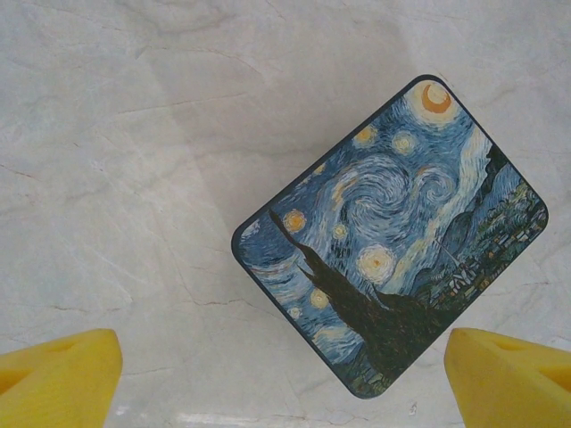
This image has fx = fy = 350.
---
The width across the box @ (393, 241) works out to 17 centimetres.
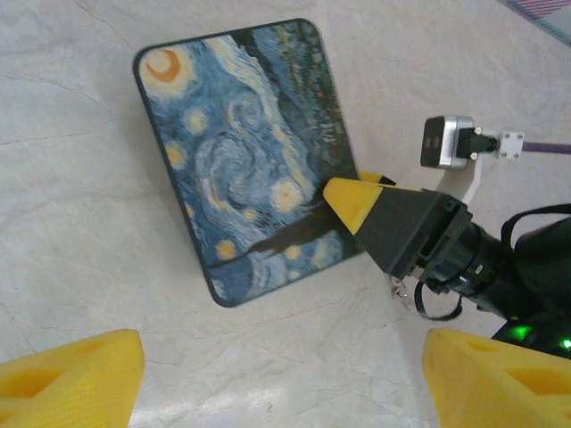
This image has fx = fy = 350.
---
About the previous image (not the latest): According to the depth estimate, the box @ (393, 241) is 21 centimetres from the camera.
